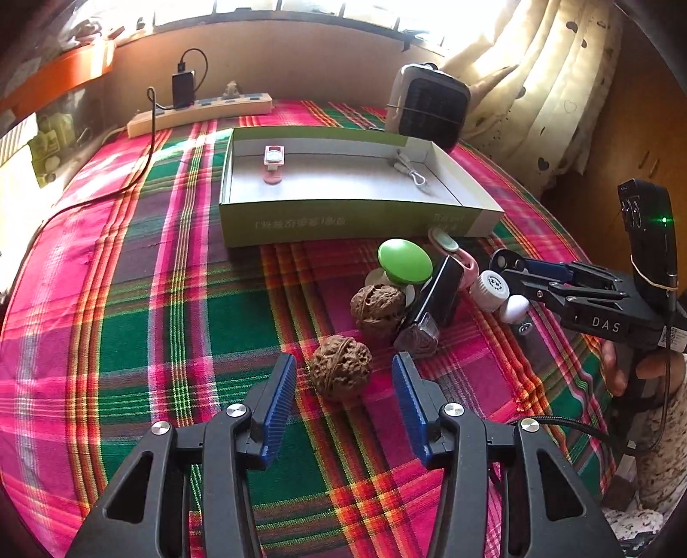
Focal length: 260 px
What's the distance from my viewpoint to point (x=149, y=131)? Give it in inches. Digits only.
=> 11.1
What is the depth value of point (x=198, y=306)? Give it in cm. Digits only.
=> 13.6
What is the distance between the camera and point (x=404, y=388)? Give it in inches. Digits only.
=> 3.7
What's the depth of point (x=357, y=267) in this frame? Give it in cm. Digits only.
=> 17.6
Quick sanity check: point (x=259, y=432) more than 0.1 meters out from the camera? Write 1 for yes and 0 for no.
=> 0
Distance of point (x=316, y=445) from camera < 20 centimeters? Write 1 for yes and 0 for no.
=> 1
